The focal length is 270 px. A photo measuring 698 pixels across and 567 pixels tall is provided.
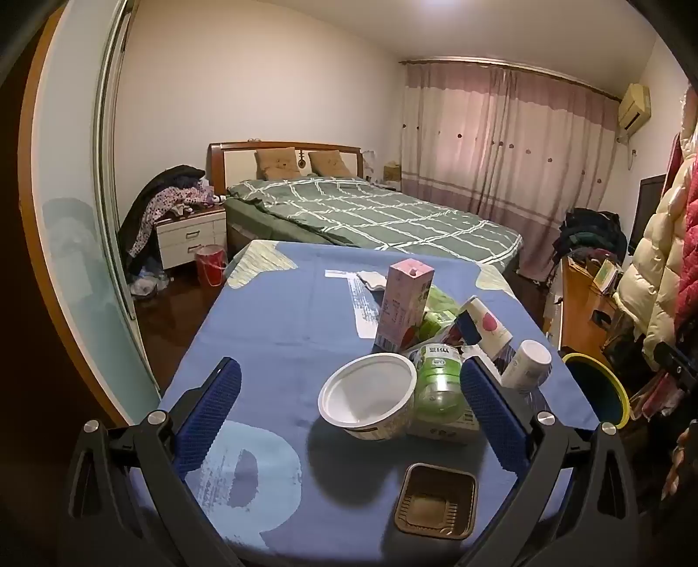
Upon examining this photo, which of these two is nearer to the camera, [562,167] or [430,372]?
[430,372]

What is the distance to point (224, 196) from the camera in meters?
2.08

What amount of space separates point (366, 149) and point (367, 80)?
1012mm

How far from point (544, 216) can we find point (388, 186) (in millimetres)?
2156

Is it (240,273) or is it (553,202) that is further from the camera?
(553,202)

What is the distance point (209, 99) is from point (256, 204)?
1.18 m

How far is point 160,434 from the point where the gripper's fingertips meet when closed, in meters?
0.09

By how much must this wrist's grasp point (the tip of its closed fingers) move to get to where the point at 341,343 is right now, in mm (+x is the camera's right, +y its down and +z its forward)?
(-6, 45, 247)

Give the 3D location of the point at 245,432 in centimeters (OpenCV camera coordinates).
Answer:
(-10.5, 14.9, 23.5)

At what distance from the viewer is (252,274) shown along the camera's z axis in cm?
52.1

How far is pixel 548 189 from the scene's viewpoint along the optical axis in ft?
7.49

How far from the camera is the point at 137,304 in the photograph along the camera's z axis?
1.56m

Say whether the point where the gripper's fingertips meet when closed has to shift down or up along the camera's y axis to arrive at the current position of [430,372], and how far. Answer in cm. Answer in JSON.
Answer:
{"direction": "down", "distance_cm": 4.6}

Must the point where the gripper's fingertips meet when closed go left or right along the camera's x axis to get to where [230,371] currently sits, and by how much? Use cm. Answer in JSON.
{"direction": "left", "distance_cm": 4.5}

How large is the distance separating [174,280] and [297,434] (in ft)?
7.07

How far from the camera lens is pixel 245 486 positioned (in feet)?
0.60

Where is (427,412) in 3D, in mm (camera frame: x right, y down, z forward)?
(80, 123, 236)

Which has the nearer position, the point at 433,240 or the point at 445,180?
the point at 433,240

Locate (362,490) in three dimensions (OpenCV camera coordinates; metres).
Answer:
(0.015, 0.188, 0.196)

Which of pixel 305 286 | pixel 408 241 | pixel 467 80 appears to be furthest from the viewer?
pixel 467 80

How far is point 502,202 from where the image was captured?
273.5 cm

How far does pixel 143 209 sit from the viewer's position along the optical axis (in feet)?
5.07

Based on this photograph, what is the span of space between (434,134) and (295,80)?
6.357 ft

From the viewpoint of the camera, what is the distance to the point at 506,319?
18.65 inches

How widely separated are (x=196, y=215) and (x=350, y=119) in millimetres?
2243

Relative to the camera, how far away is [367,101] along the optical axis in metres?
2.92

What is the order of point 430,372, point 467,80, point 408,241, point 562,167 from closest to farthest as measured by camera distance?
point 430,372 → point 408,241 → point 562,167 → point 467,80
